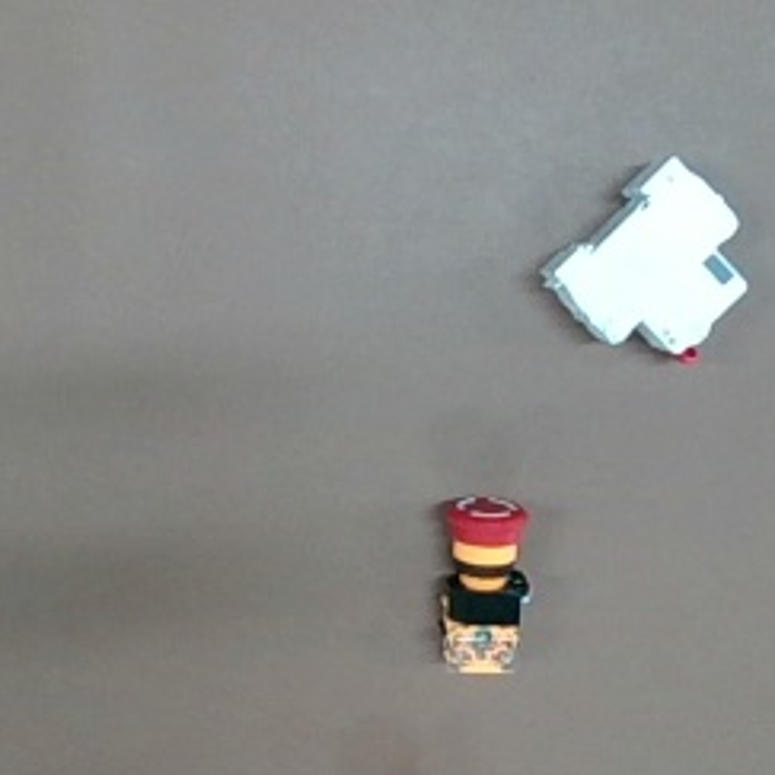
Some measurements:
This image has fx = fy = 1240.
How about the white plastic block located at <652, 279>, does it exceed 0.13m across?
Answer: No.
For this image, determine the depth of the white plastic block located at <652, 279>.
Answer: Approx. 21.4in.
